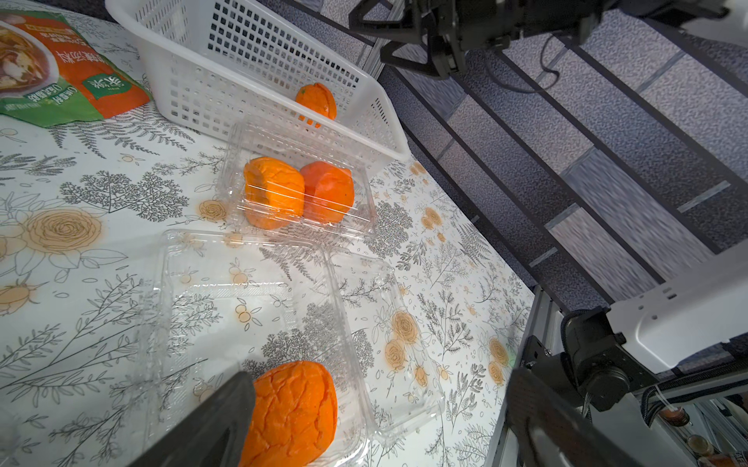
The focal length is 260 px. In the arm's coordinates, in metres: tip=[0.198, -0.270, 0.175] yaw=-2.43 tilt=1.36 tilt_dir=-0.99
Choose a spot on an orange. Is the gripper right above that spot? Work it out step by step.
Orange: at (328, 182)
Where the gripper would land: (288, 444)
Gap right in the picture: about -0.019 m (measured parallel to the ground, though from here the point appears right of the landing spot)
Gap up in the picture: about 0.231 m
Picture right, in the arm's axes = (cos(yaw), sin(yaw)) = (cos(-2.43), sin(-2.43)) = (-0.757, -0.653)
Picture up, in the arm's axes = (-sin(yaw), cos(yaw)) = (0.653, -0.757)
Move = gap right * picture right + gap up * picture up = -0.019 * (-0.757, -0.653) + 0.231 * (0.653, -0.757) = (0.165, -0.162) m
New position = tip + move = (0.198, -0.270) + (0.165, -0.162) = (0.363, -0.432) m
Distance to move = sqrt(0.165^2 + (-0.162)^2) = 0.231 m
Lined up (within 0.02 m)? 0.231 >= 0.02, so no
